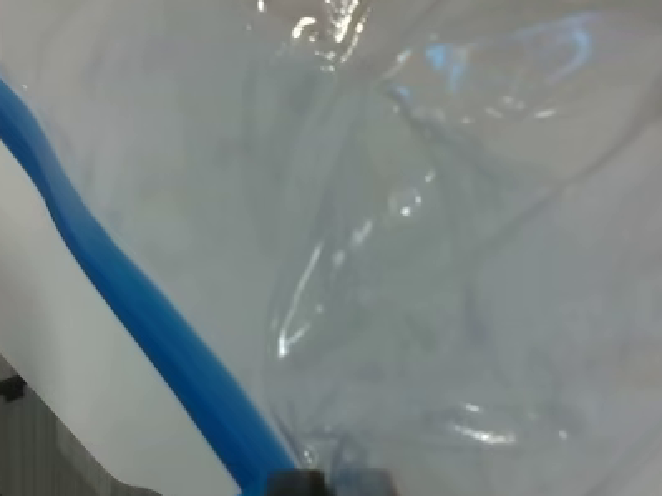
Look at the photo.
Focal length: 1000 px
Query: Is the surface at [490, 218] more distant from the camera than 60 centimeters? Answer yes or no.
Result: No
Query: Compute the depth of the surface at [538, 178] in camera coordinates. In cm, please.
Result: 26.6 centimeters
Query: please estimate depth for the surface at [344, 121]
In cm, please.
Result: 31.0 centimeters
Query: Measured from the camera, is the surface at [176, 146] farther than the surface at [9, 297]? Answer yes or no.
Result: No
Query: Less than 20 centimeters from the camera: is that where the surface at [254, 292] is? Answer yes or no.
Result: No
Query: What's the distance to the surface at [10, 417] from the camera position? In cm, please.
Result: 208.9 centimeters
